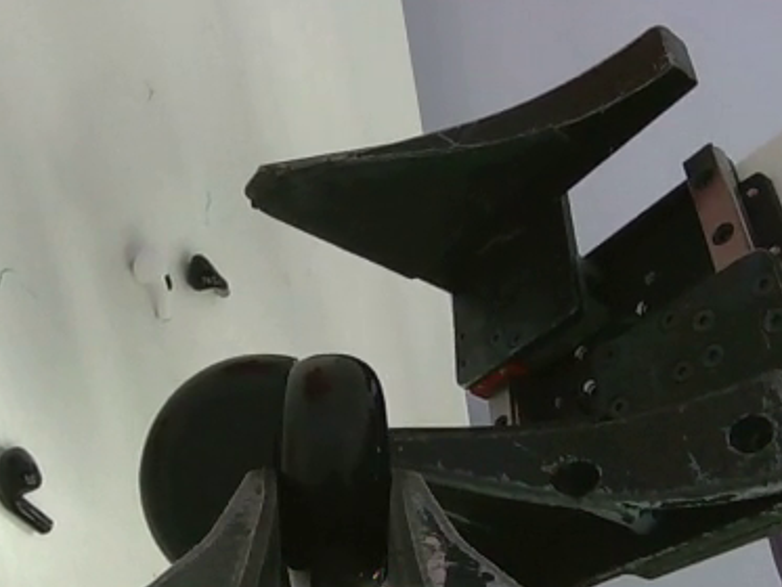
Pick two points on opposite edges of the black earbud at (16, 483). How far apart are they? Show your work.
Real size ≈ 2.6 cm
Edges: (8, 447), (27, 525)
Size in the image = √((27 − 8)² + (525 − 447)²) = 80 px
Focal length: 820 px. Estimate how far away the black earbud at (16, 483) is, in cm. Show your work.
Depth = focal length × real size / size in the image = 820 × 2.6 / 80 = 26.6 cm
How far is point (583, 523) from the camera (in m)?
0.17
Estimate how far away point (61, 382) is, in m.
0.29
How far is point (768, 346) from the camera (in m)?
0.17
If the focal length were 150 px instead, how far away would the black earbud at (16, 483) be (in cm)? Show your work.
Depth = focal length × real size / size in the image = 150 × 2.6 / 80 = 4.9 cm
